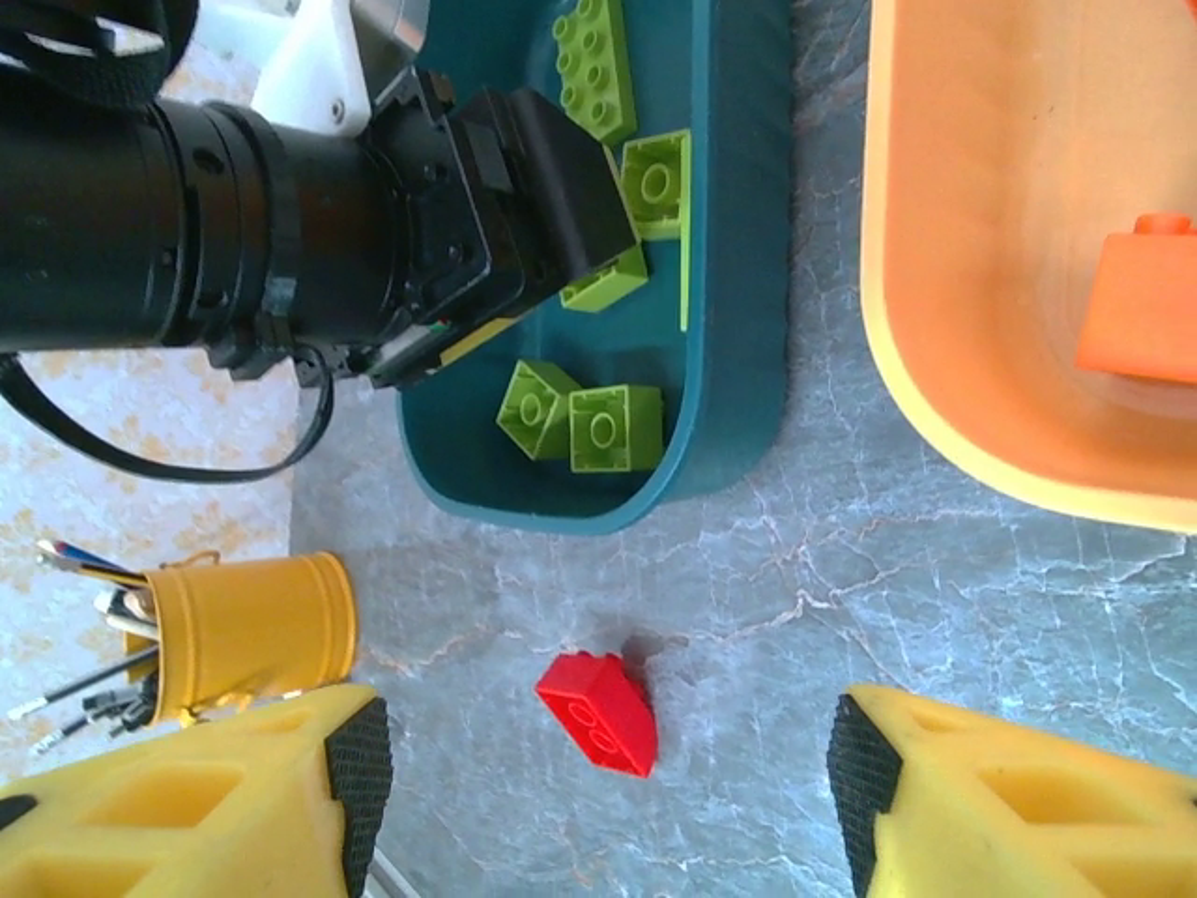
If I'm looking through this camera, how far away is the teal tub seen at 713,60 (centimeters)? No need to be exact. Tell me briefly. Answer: Its depth is about 19 cm.
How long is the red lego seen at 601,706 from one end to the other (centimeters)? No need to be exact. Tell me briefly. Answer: My estimate is 6 cm.
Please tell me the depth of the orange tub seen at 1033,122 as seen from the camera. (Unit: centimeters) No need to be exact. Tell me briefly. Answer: I'd say 19 cm.
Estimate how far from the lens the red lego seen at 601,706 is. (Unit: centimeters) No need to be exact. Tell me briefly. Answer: Maybe 27 cm.
